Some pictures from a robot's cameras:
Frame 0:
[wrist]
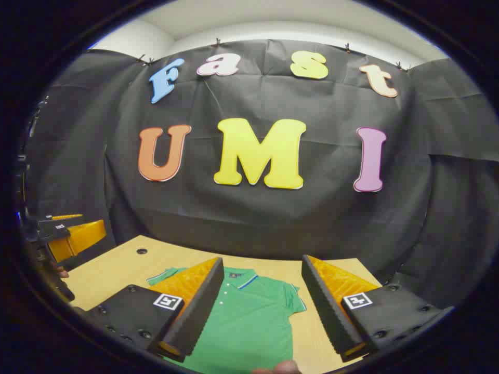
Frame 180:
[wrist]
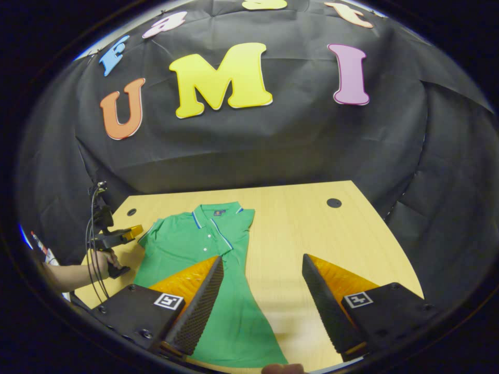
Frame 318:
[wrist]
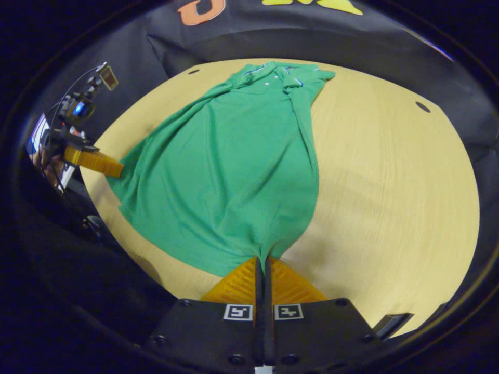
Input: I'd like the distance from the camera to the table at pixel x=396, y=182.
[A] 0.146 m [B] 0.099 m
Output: A
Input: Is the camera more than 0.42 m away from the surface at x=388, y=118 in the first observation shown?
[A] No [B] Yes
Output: B
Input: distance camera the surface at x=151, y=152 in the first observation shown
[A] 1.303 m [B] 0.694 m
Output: B
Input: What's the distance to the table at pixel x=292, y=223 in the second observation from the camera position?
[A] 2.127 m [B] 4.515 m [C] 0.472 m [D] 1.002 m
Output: C
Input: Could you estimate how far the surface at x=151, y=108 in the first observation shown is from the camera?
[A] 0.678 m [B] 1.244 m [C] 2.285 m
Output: A
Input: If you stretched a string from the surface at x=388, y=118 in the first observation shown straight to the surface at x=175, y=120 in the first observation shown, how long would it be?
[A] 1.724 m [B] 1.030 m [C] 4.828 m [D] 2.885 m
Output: B
